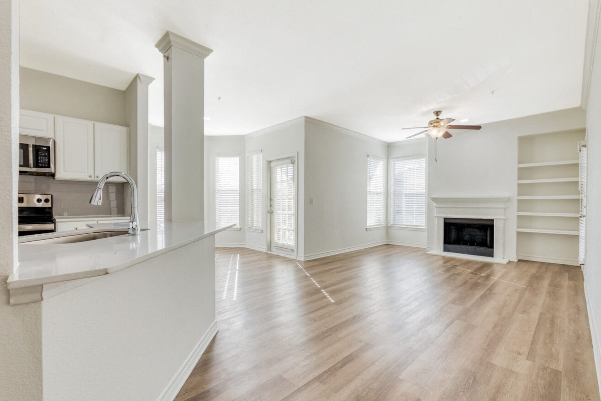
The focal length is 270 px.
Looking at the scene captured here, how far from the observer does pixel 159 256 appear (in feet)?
5.05

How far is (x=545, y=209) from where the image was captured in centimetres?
524

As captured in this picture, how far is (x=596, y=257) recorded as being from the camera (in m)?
2.32

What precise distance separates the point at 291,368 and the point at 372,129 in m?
5.42

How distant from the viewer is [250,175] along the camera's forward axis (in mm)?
6653

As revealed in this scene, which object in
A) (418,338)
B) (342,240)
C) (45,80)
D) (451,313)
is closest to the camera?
(418,338)

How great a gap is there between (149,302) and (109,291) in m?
0.34

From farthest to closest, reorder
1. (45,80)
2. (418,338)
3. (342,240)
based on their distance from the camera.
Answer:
1. (342,240)
2. (45,80)
3. (418,338)

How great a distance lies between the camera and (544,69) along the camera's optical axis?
3.37m

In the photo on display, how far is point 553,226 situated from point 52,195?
26.5 feet

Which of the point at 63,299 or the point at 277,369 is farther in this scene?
the point at 277,369

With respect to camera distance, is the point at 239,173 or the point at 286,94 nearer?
the point at 286,94

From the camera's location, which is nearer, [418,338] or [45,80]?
[418,338]

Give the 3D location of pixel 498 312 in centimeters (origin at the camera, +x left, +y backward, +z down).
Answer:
(-210, -292, 118)

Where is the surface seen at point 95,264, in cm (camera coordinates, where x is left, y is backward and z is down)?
(67, -88, 21)

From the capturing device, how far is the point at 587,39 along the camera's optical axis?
107 inches

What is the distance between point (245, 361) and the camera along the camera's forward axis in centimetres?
198

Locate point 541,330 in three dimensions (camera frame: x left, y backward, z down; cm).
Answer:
(-220, -253, 119)

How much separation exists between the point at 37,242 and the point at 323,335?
88.6 inches

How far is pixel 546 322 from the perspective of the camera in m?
2.70

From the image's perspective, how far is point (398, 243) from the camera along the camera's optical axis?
24.0 feet

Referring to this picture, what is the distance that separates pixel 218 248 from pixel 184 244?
18.3 feet

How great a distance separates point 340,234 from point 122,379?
205 inches
